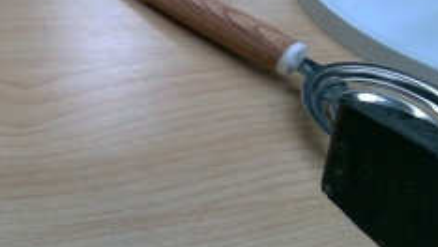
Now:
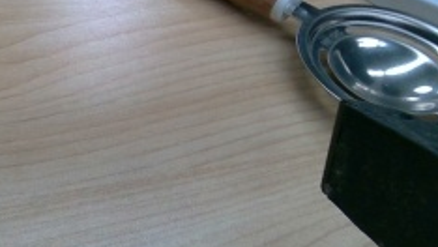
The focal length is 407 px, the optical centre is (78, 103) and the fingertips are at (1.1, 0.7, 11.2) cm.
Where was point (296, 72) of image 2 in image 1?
[301, 122]
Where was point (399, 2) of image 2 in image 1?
[396, 63]
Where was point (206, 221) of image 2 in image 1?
out of view
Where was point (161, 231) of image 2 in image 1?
out of view
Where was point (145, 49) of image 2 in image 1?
[159, 95]
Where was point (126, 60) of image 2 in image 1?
[142, 105]
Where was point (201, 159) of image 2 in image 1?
[212, 199]
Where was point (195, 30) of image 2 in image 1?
[206, 80]
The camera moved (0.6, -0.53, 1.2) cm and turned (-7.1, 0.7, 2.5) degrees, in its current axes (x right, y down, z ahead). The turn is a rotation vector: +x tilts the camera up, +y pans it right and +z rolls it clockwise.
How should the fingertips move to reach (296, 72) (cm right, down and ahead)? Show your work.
Same point in image 1: (301, 122)
Lens distortion: small
With the camera's turn undone = (301, 122) rotated by (7.1, -0.7, -2.5) degrees = (295, 62)
Parallax in y = 62 - 72 = -10 px
Pixels from centre = 62 - 103 = -41 px
Depth = (focal length · move down - pixels from centre · move ahead) / parallax = (407 · (-0.53) - (-41) · 1.2) / (-10) = (-215.71 - (-49.2)) / (-10) = -166.51 / (-10) = 16.7 cm
Right of the camera = (x - centre x) · depth / focal length = (296 - 78) · 16.7 / 407 = 8.9 cm
Down from the camera = (y - centre y) · depth / focal length = (72 - 103) · 16.7 / 407 = -1.3 cm
From the fingertips = (right, down, depth) - fingertips = (8.9, -1.3, 16.7) - (1.1, 0.7, 11.2) = (7.8, -2.0, 5.5) cm
Between the fingers? no
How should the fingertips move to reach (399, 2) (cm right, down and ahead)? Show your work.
Same point in image 1: (396, 63)
Lens distortion: small
With the camera's turn undone = (396, 63) rotated by (7.1, -0.7, -2.5) degrees = (392, -2)
Parallax in x = 392 - 399 = -7 px, too small to triangulate
Estimated depth ≈ 19.3 cm
Right of the camera ≈ 15.4 cm
Down from the camera ≈ -4.9 cm
From the fingertips = (right, down, depth) - fingertips = (15.4, -4.9, 19.3) - (1.1, 0.7, 11.2) = (14.3, -5.6, 8.1) cm
Between the fingers? no
